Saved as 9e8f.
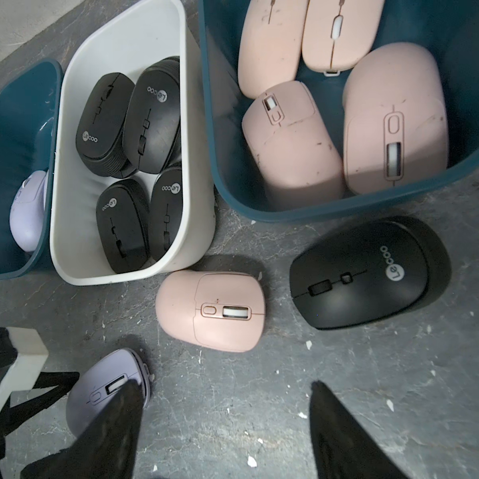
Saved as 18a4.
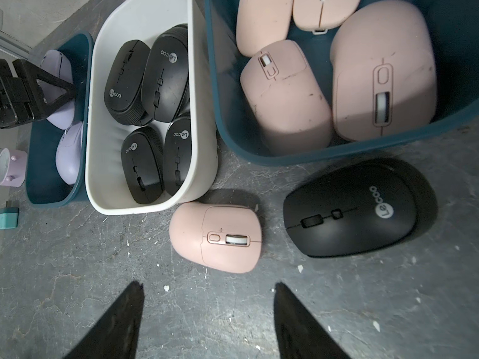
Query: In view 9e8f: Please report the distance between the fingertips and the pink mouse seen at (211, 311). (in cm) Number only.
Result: 11.4
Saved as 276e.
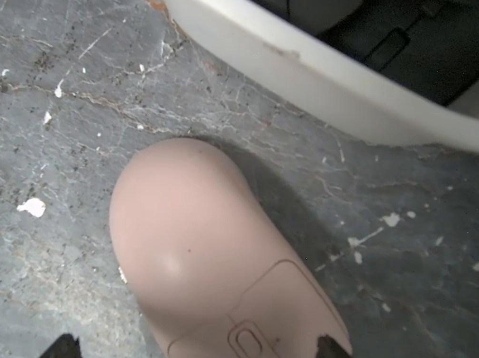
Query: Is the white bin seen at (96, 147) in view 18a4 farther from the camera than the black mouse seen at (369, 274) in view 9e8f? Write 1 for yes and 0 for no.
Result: 1
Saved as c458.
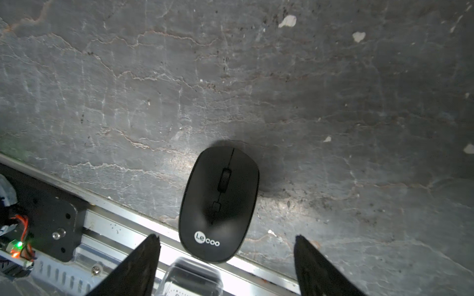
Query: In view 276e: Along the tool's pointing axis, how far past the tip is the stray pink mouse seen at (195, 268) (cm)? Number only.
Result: 1.8
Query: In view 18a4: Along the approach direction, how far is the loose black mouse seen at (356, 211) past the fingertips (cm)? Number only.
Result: 5.8
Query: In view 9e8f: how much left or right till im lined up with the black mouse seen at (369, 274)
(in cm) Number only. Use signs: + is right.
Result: 8.7
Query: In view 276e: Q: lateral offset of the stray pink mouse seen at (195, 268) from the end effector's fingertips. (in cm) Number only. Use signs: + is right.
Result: -0.2
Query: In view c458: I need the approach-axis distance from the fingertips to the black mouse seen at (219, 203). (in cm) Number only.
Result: 3.3
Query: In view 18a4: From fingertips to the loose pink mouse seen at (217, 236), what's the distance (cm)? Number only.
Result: 9.8
